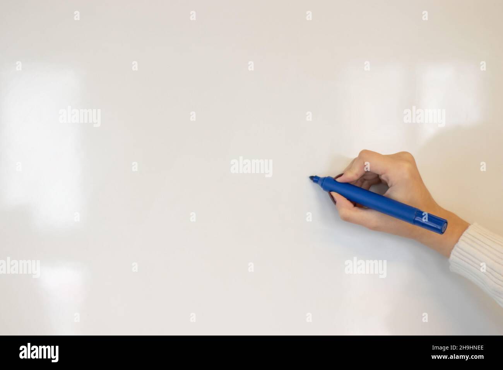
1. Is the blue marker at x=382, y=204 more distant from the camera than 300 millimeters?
Yes
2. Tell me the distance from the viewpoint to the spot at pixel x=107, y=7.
590 millimeters
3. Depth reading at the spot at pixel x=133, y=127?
590 millimeters
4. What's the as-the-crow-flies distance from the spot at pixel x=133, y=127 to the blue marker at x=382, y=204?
249 millimeters
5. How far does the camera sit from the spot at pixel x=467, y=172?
602 millimeters
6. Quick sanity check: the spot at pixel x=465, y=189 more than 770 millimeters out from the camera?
No
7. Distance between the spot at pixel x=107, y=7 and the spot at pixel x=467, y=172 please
390 millimeters
